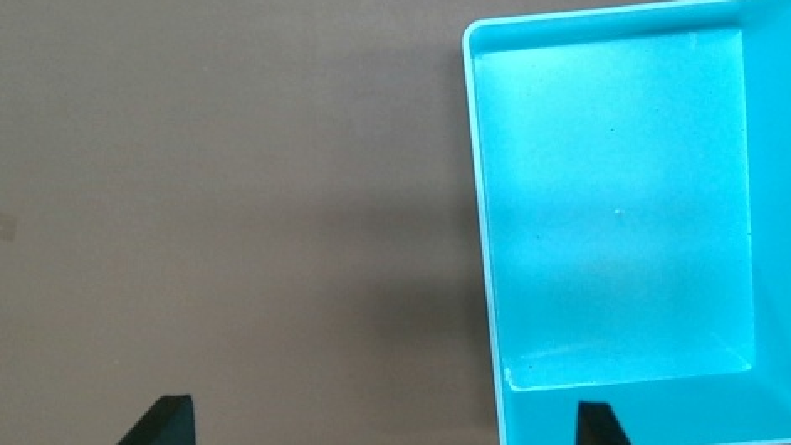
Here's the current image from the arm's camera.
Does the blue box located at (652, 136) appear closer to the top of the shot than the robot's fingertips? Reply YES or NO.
YES
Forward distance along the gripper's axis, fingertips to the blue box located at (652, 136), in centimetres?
roughly 38.4 cm
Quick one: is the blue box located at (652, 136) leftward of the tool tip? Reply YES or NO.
NO
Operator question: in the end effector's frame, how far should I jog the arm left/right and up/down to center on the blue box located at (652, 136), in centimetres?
right: 19.6 cm, up: 5.2 cm
